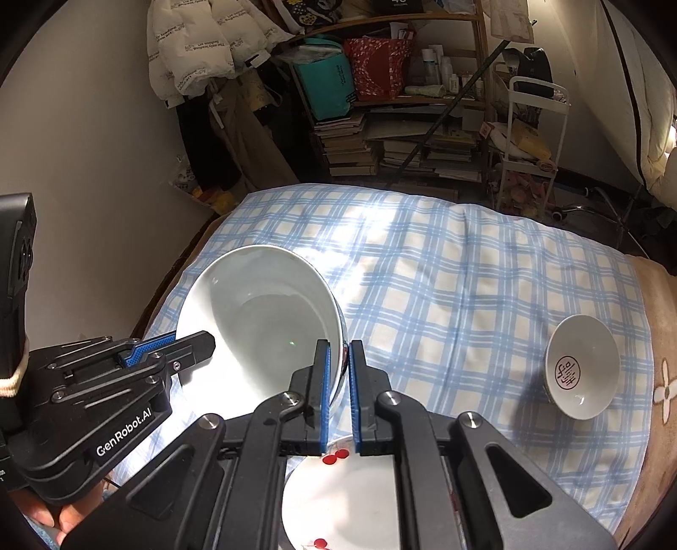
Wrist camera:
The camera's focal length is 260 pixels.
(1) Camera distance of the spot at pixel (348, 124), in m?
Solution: Seen from the camera, the spot at pixel (348, 124) lies at a depth of 0.859m.
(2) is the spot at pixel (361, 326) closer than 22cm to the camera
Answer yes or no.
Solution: no
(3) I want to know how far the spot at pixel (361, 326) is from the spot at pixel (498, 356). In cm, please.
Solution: The 3D distance between the spot at pixel (361, 326) and the spot at pixel (498, 356) comes to 16.6cm.
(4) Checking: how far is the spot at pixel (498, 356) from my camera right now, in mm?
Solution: Looking through the camera, the spot at pixel (498, 356) is about 243mm away.
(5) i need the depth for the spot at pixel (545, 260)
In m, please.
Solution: The z-distance from the camera to the spot at pixel (545, 260) is 0.290m.
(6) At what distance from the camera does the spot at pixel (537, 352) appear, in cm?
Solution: In this image, the depth of the spot at pixel (537, 352) is roughly 23.2cm.
